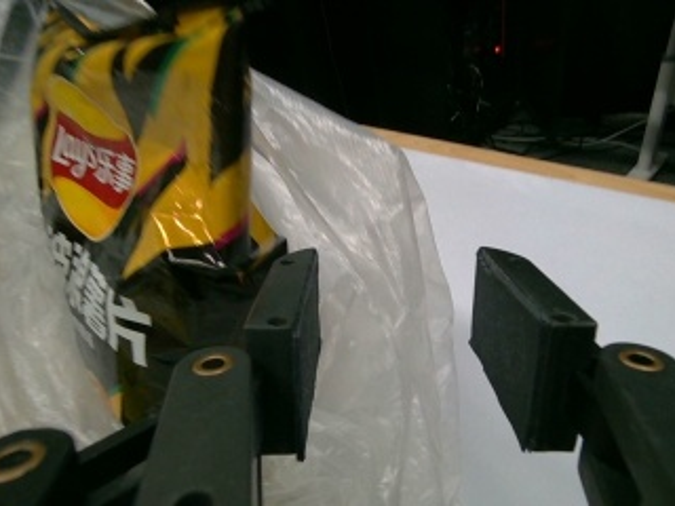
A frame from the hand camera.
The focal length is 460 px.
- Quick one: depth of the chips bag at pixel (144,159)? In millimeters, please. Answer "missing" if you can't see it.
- The camera is 139 millimeters from the chips bag at pixel (144,159).
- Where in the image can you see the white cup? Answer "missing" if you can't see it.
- missing
